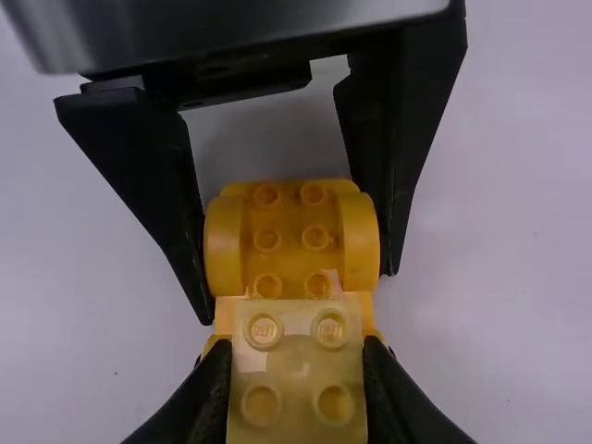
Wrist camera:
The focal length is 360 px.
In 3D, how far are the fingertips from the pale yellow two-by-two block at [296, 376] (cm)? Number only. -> 0.7
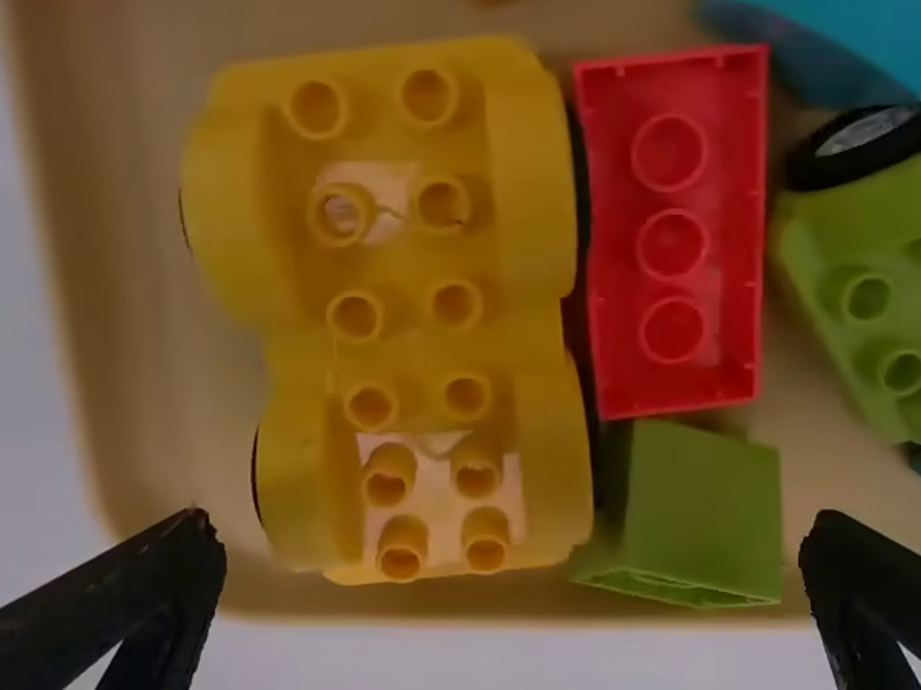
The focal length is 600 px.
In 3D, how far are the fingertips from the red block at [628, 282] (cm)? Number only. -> 5.1
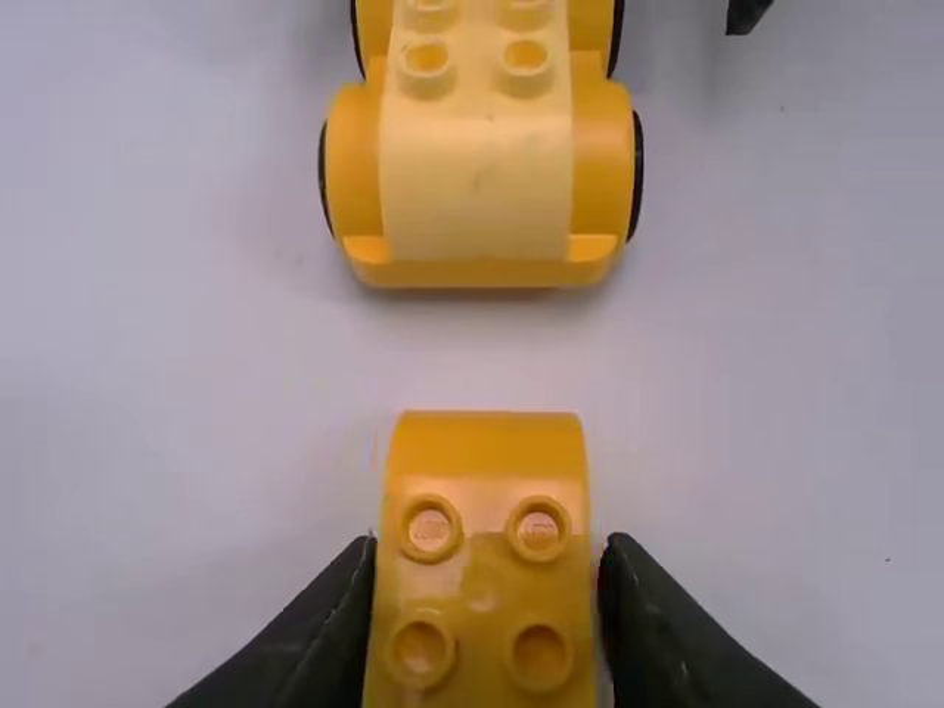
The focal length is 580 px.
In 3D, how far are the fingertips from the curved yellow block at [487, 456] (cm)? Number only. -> 2.1
